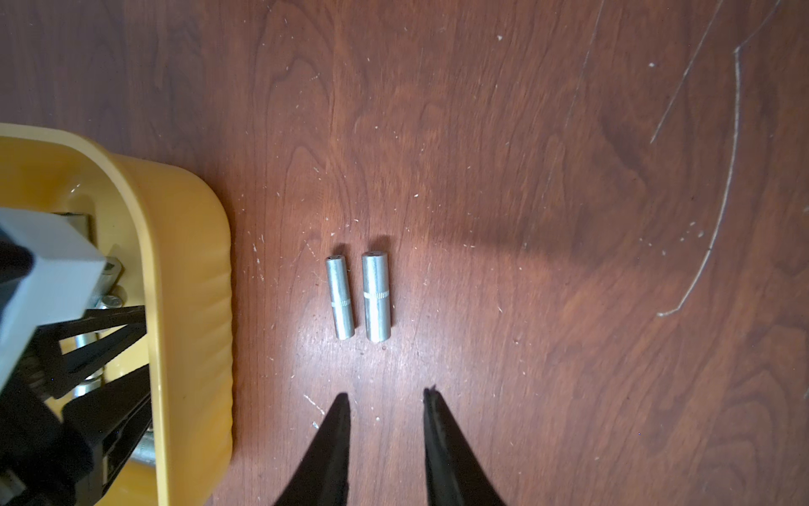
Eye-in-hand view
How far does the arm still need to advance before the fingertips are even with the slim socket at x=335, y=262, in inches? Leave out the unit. 3.1
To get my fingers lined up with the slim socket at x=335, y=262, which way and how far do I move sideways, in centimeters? left: 3.5
